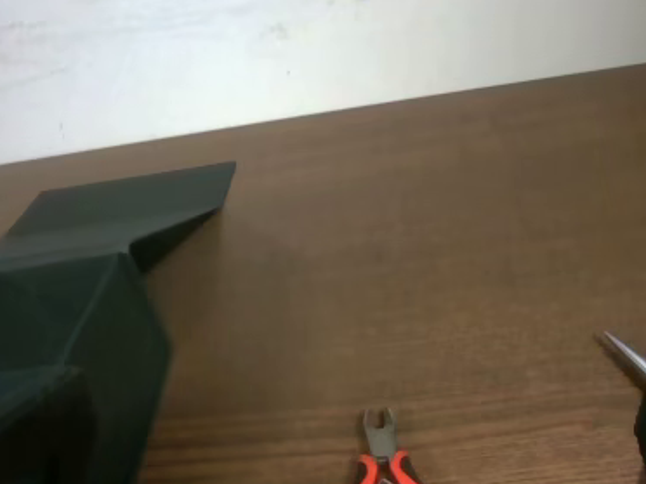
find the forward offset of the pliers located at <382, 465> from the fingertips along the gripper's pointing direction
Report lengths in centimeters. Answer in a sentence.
Along the gripper's pointing direction, the pliers located at <382, 465> lies ahead of the fingertips by 11.6 cm.
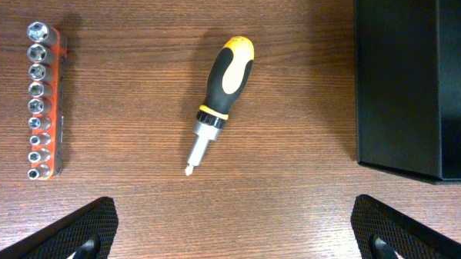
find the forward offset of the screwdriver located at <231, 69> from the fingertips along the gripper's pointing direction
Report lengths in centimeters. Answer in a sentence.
Along the gripper's pointing direction, the screwdriver located at <231, 69> lies ahead of the fingertips by 11.7 cm.
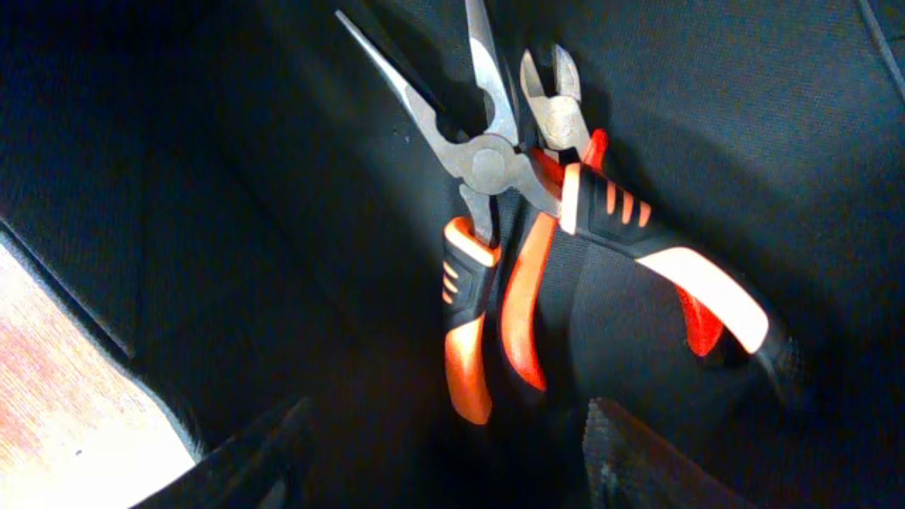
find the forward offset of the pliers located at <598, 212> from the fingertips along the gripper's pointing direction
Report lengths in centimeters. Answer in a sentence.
Along the gripper's pointing direction, the pliers located at <598, 212> lies ahead of the fingertips by 3.4 cm.
